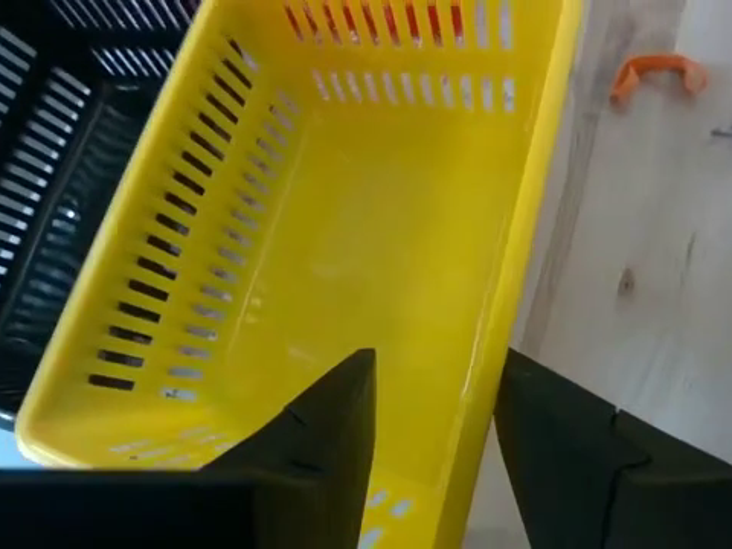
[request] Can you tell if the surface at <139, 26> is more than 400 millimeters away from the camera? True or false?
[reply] false
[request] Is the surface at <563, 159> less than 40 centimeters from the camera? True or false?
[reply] true
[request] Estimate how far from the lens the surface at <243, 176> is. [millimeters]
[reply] 177 millimeters
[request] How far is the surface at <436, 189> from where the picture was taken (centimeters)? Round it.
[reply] 18 centimeters
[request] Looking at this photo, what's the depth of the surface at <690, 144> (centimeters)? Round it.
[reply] 29 centimeters
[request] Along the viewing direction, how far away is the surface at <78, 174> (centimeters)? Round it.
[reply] 23 centimeters
